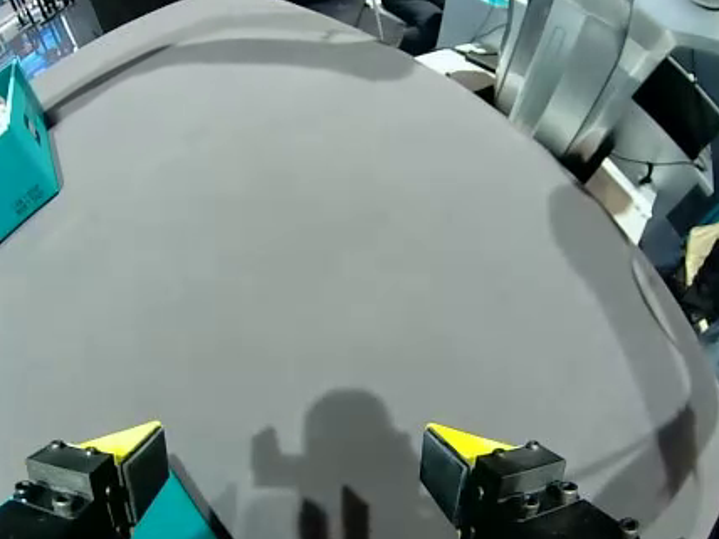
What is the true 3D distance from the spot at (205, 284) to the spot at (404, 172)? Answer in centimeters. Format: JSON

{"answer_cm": 25.5}

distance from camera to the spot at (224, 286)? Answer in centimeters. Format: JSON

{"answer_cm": 32.0}

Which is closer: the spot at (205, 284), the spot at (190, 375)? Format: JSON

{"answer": "spot at (190, 375)"}

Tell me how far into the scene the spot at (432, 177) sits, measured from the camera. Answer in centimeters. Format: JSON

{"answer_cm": 41.0}

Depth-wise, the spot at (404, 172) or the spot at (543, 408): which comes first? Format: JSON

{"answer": "spot at (543, 408)"}

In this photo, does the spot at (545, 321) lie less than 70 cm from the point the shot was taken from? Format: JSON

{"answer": true}

